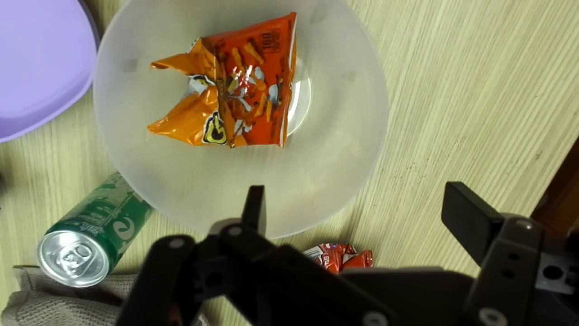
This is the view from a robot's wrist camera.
[request] Which of these two is further from the camera: point 444,179, point 204,74?
[reply] point 444,179
[request] What's the camera's distance to the orange snack bag located at 253,85? Report lengths in centimetres. Just the number.
[reply] 25.8
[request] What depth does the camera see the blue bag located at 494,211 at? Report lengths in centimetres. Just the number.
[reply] Blue bag not found
[request] need distance point 28,40 to point 146,133
Report lengths in centimetres. Just the number.
[reply] 14.0
